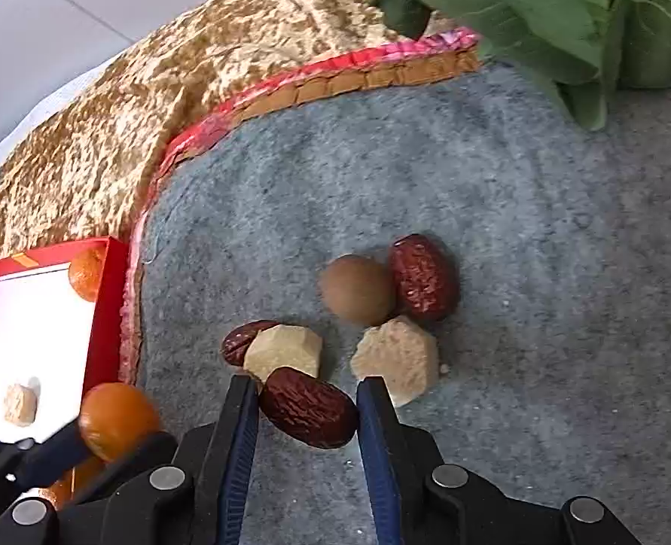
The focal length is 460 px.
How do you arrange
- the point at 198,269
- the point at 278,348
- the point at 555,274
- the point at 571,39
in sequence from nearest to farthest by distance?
the point at 571,39 → the point at 555,274 → the point at 278,348 → the point at 198,269

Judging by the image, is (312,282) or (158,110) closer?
(312,282)

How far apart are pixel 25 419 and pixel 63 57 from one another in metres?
0.327

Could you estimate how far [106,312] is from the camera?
22.1cm

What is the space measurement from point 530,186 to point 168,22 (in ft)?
1.062

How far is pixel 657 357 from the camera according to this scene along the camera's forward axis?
0.367 ft

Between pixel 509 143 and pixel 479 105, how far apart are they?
0.021 metres

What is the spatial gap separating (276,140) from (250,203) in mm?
30

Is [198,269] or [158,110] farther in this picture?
[158,110]

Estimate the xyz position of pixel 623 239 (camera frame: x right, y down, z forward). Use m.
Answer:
(0.087, -0.010, 0.121)

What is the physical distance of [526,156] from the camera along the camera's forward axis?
139mm

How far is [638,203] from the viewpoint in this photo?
4.65 inches

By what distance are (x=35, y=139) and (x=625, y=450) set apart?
494 millimetres

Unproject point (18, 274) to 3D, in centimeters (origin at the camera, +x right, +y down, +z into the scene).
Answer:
(-27.0, 0.2, 32.9)

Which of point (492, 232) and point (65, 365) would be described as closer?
point (492, 232)

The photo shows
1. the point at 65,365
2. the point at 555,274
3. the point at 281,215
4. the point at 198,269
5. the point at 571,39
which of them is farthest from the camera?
the point at 65,365

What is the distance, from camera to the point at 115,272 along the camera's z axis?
0.748 ft

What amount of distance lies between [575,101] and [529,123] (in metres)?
0.024

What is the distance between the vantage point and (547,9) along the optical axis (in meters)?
0.114

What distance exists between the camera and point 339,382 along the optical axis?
170 millimetres

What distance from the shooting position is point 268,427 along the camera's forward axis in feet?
0.598

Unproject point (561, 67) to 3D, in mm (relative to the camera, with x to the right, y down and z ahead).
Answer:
(58, -51, 99)

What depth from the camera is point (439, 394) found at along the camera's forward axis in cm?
15.0
